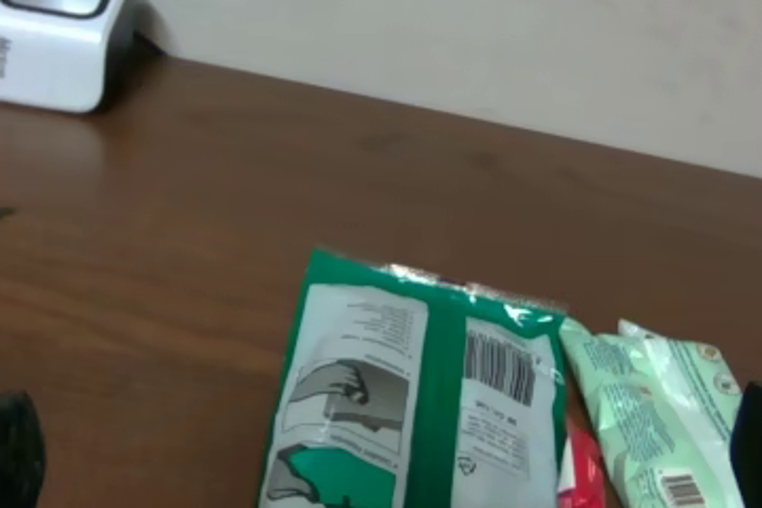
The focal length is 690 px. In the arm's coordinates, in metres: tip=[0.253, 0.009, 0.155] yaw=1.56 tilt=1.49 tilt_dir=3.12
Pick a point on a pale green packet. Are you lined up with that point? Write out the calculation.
Pale green packet: at (657, 382)
Spot straight below the gripper: below the picture
Error right in the picture ≈ 0.161 m
Error up in the picture ≈ 0.182 m
Picture right, in the arm's axes = (cos(yaw), sin(yaw)) = (cos(1.56), sin(1.56)) = (0.011, 1.000)
Picture up, in the arm's axes = (-sin(yaw), cos(yaw)) = (-1.000, 0.011)
Move = error right · picture right + error up · picture up = 0.161 · (0.011, 1.000) + 0.182 · (-1.000, 0.011) = (-0.180, 0.163) m
New position = tip + move = (0.253, 0.009) + (-0.180, 0.163) = (0.073, 0.172) m
Length of the move = √((-0.180)² + 0.163²) = 0.243 m
Lined up (within 0.02 m)? 0.243 ≥ 0.02, so no
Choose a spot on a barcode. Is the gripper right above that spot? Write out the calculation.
Barcode: at (500, 369)
Spot straight below the gripper: below the picture
Error right in the picture ≈ 0.082 m
Error up in the picture ≈ 0.178 m
Picture right, in the arm's axes = (cos(yaw), sin(yaw)) = (cos(1.56), sin(1.56)) = (0.011, 1.000)
Picture up, in the arm's axes = (-sin(yaw), cos(yaw)) = (-1.000, 0.011)
Move = error right · picture right + error up · picture up = 0.082 · (0.011, 1.000) + 0.178 · (-1.000, 0.011) = (-0.177, 0.084) m
New position = tip + move = (0.253, 0.009) + (-0.177, 0.084) = (0.076, 0.093) m
Length of the move = √((-0.177)² + 0.084²) = 0.196 m
Lined up (within 0.02 m)? 0.196 ≥ 0.02, so no
